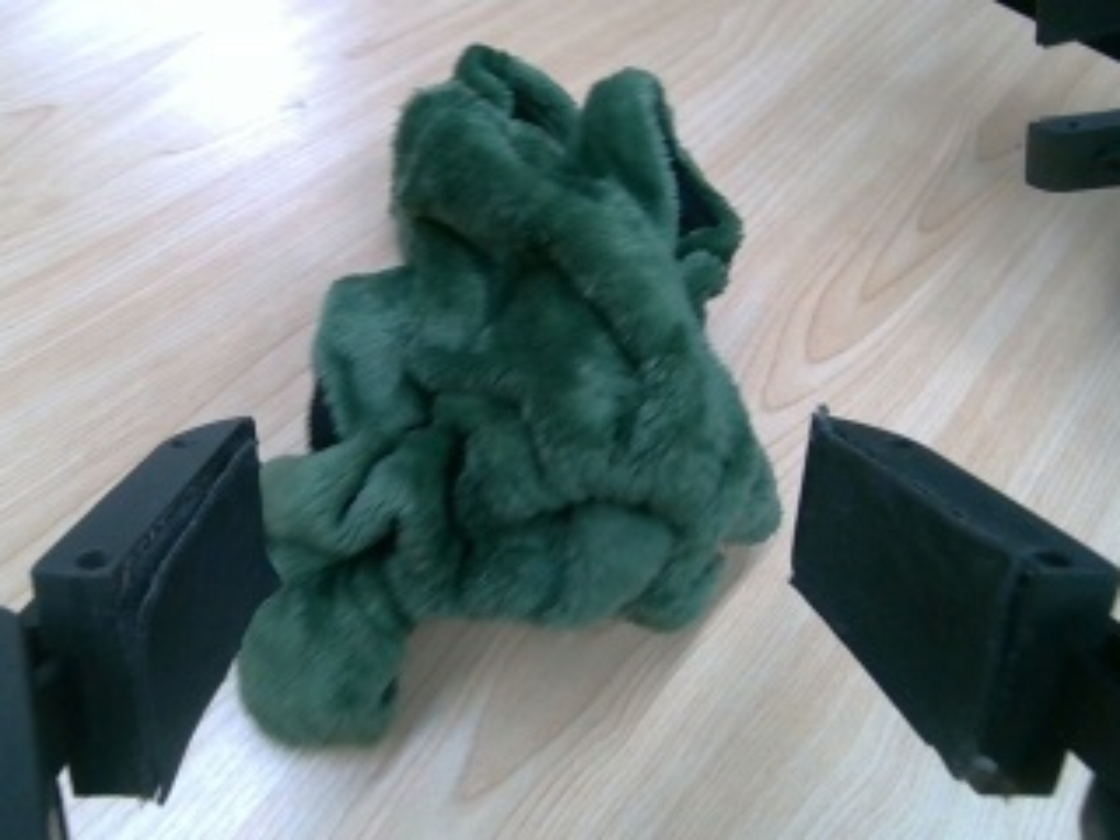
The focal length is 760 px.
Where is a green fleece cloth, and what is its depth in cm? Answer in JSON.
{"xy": [540, 477], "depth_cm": 14.2}
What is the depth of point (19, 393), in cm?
23.1
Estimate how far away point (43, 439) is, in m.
0.225
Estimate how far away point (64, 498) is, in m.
0.216
